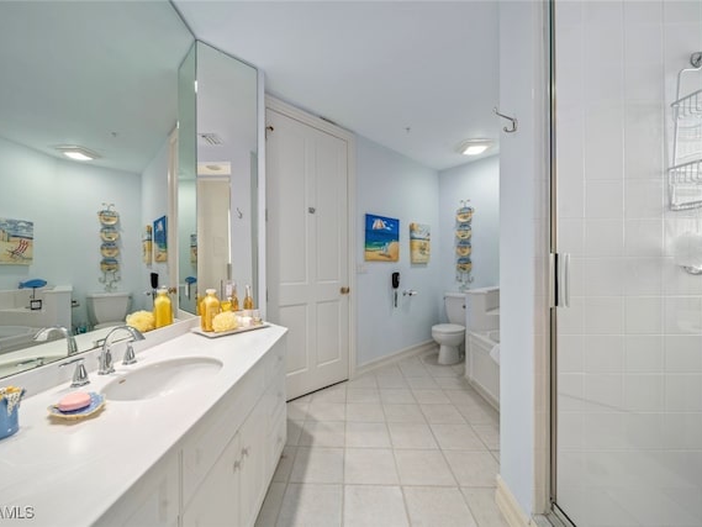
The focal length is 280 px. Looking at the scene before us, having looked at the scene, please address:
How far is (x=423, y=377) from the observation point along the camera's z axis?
3004 millimetres

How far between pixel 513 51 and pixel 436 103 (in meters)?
1.26

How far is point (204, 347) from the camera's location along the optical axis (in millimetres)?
1313

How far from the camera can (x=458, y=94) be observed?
2.35m

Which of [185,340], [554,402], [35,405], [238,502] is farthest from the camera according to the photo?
[185,340]

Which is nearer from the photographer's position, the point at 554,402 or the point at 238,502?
the point at 238,502

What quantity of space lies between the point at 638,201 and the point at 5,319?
91.3 inches

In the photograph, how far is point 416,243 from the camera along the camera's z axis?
372 cm

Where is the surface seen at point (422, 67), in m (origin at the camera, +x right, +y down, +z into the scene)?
(0.50, -1.40, 2.02)

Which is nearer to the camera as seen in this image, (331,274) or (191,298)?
(191,298)

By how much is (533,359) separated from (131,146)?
1940mm

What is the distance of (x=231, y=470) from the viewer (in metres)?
0.95

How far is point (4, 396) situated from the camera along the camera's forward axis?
24.4 inches

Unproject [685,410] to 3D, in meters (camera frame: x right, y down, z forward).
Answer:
(1.43, 0.63, 1.25)

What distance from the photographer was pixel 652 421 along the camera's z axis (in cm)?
127

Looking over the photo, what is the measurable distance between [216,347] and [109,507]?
908 mm

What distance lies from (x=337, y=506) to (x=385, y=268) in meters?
2.35

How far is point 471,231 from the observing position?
3.79m

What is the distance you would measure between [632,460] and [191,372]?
77.1 inches

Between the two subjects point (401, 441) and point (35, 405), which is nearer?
point (35, 405)

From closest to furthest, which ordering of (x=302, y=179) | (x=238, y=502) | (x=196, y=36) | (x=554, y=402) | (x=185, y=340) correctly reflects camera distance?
(x=238, y=502), (x=554, y=402), (x=185, y=340), (x=196, y=36), (x=302, y=179)

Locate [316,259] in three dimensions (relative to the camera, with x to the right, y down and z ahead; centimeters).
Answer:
(-33, -3, 262)

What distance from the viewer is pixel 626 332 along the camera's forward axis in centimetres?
125
